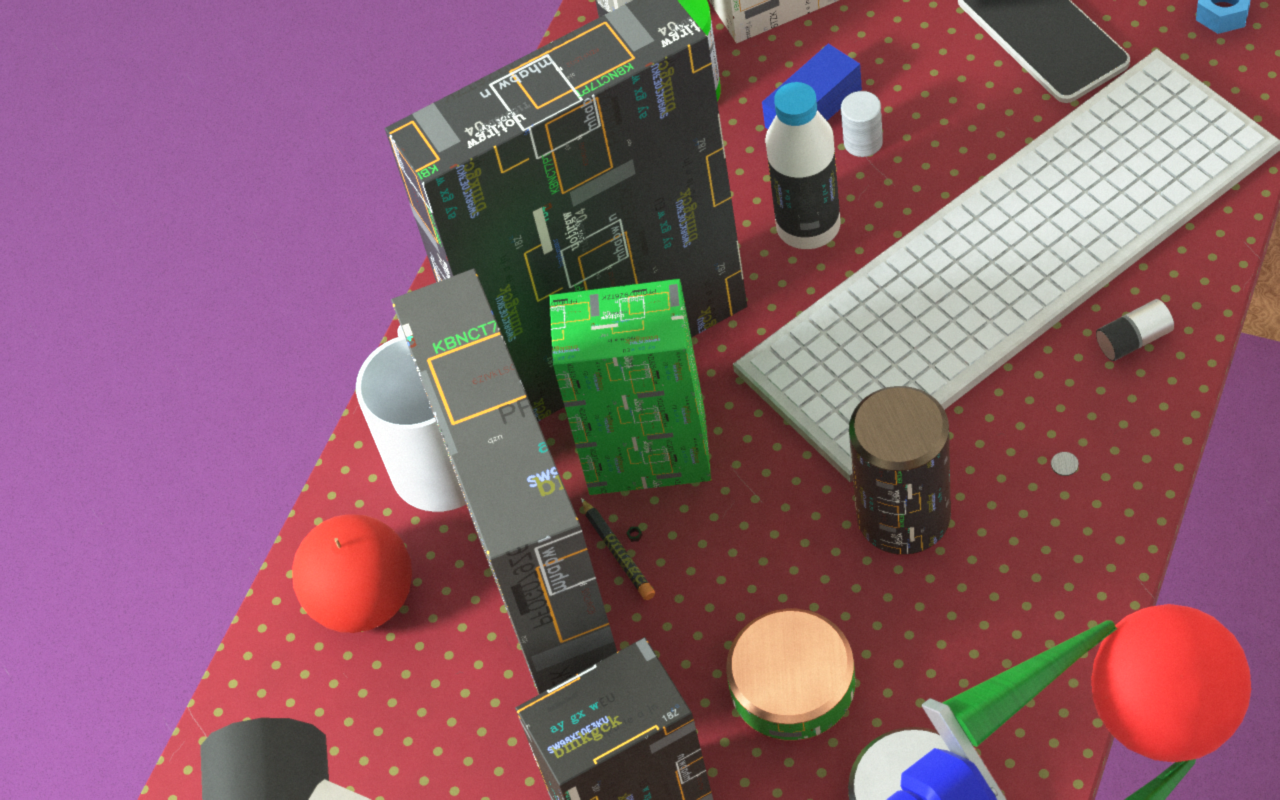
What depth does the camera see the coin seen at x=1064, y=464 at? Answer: About 1.63 m
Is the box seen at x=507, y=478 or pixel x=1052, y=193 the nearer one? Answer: The box seen at x=507, y=478
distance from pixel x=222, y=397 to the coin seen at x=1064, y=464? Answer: About 1.47 m
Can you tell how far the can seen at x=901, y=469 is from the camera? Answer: About 1.51 m
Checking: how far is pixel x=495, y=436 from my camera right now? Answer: About 1.36 m
